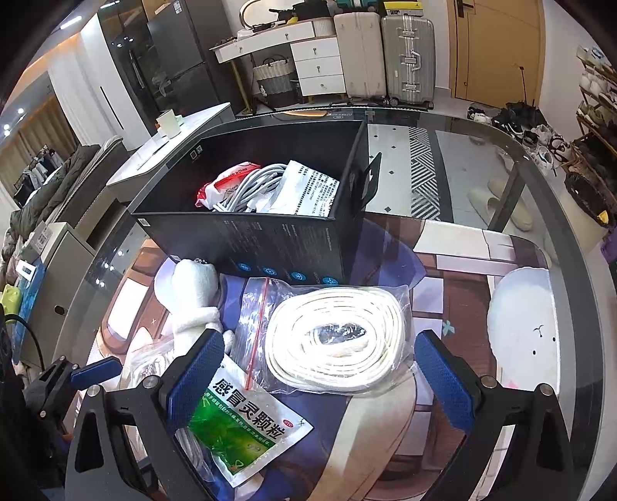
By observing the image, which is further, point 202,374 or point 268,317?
point 268,317

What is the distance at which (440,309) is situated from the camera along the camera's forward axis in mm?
143

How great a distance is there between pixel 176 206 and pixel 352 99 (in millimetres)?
1734

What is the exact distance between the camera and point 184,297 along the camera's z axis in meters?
0.145

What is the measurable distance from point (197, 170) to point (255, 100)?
7.249 feet

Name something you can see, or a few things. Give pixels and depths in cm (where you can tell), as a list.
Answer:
- glass counter (481, 153)
- black box (246, 239): 13.2 cm
- green medicine sachet (246, 424): 10.8 cm

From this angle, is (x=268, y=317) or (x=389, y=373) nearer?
(x=389, y=373)

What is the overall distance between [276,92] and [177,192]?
1.903m

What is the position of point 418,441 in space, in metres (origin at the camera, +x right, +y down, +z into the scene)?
(0.057, 0.101, 0.100)

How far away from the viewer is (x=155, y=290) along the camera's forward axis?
0.638 ft

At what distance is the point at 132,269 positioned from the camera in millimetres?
220

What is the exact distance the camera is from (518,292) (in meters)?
0.135

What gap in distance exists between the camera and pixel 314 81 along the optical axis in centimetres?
135.3

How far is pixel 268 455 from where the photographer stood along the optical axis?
0.105 metres

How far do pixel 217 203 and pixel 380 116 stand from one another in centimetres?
33.1

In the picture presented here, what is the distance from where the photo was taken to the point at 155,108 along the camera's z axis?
166.3cm

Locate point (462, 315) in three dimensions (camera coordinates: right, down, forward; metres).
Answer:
(0.096, 0.033, 0.137)
